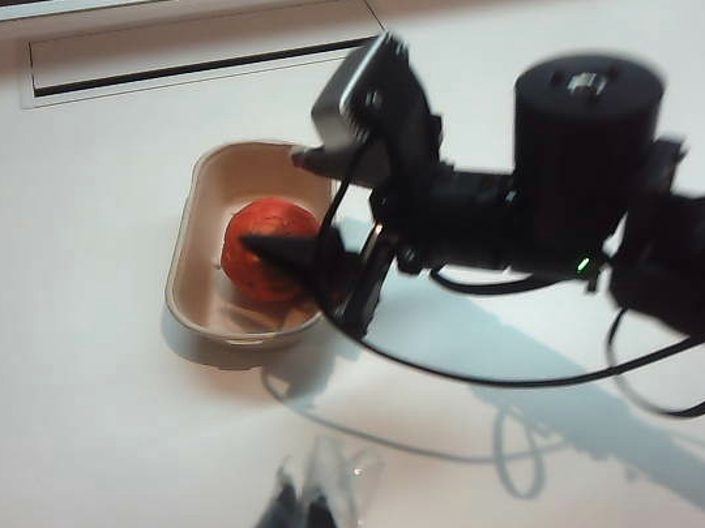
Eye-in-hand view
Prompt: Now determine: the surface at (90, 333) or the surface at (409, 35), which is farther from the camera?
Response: the surface at (409, 35)

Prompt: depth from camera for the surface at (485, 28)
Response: 0.70 m

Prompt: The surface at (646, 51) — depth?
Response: 0.69 m

